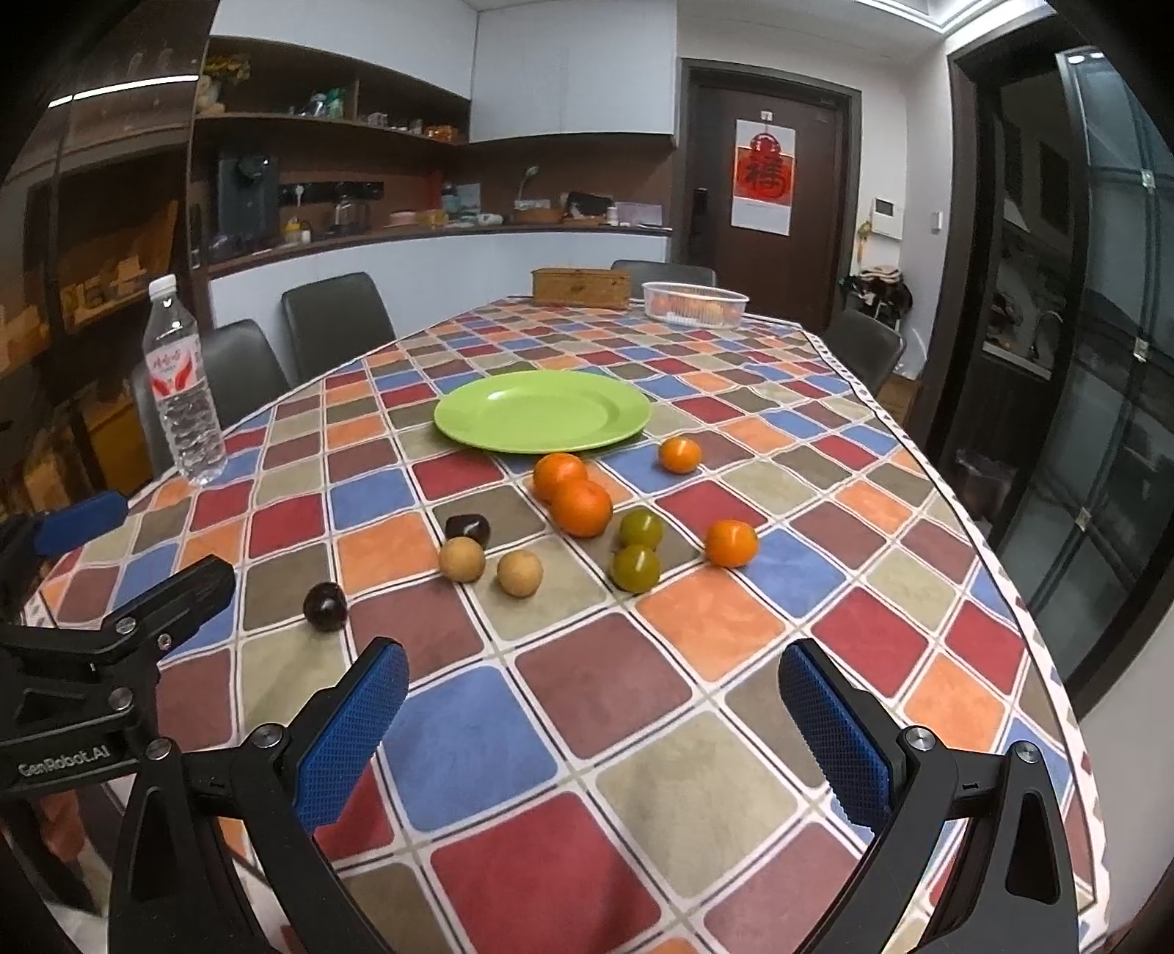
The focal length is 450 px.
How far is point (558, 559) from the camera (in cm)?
28.4
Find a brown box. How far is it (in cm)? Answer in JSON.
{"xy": [556, 286], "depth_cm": 107.9}
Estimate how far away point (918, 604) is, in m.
0.251
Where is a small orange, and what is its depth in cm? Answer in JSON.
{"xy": [731, 541], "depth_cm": 27.0}
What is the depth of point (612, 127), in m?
1.538
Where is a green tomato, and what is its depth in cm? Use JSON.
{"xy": [637, 564], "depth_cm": 25.3}
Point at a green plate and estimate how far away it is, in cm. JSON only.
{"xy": [523, 412], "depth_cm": 47.0}
